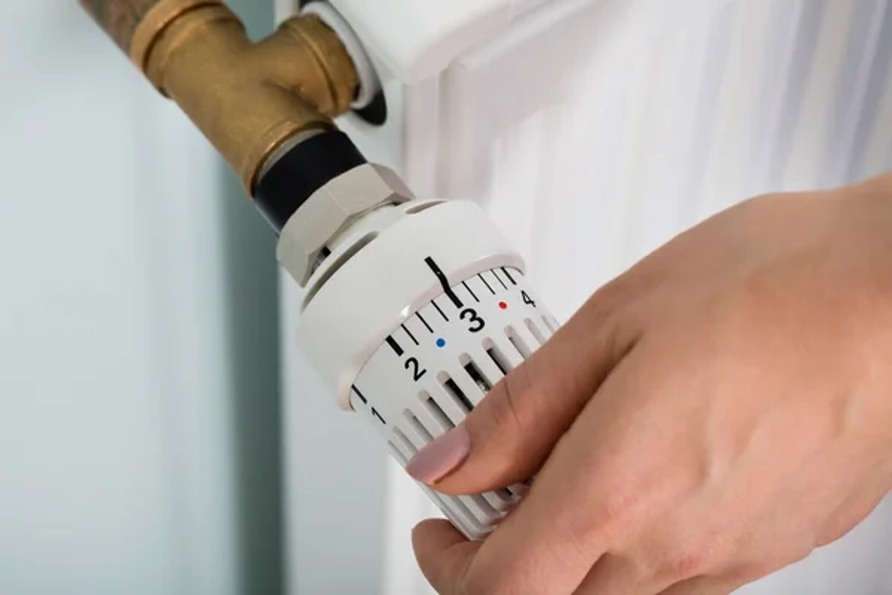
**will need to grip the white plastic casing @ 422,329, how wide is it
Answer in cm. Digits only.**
5.2

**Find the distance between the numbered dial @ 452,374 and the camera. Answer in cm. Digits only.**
38.4

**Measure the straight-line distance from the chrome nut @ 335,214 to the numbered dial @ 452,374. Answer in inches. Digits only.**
1.8

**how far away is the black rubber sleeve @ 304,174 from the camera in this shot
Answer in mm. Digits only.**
409

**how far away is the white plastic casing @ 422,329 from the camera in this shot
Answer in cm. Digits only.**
38.5

